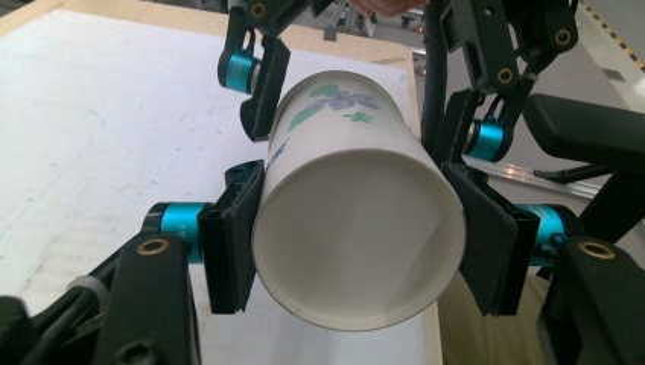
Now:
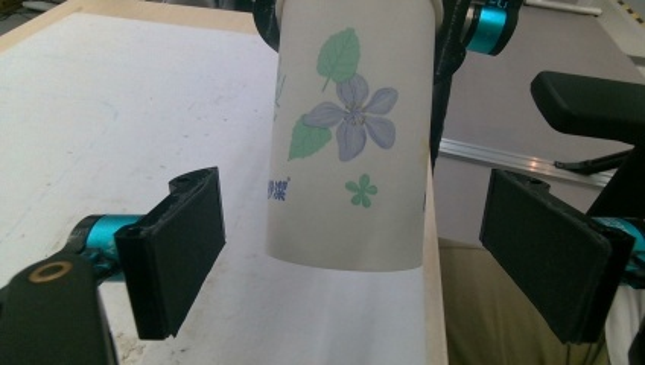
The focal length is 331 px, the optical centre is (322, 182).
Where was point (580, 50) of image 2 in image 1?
[558, 62]
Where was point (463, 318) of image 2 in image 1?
[454, 336]
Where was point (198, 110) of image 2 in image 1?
[190, 121]
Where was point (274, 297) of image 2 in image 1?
[273, 324]
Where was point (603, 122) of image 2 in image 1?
[591, 147]
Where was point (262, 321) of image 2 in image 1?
[261, 350]
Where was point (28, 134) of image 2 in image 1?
[6, 143]
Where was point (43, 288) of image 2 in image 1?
on the gripper
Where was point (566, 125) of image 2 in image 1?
[557, 149]
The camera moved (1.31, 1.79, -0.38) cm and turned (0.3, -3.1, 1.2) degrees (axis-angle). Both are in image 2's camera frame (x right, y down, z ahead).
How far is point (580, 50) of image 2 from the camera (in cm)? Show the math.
Same point in image 1: (558, 62)
Lens distortion: small
With the camera's turn undone = (558, 62) rotated by (-0.3, 3.1, -1.2) degrees = (583, 54)
Shift in y = 54 - 50 = 4 px, too small to triangulate
Estimated depth ≈ 186.0 cm
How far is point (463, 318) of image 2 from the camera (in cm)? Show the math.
Same point in image 1: (454, 336)
Lens distortion: small
With the camera's turn undone = (454, 336) rotated by (-0.3, 3.1, -1.2) degrees = (479, 339)
Shift in y = 339 - 318 = 21 px
Pixels from centre = 339 - 182 = 157 px
Depth = (focal length × move down - pixels from centre × move ahead) / shift = (331 × 1.79 - 157 × (-0.38)) / 21 = (592.49 - (-59.66)) / 21 = 652.15 / 21 = 31.1 cm
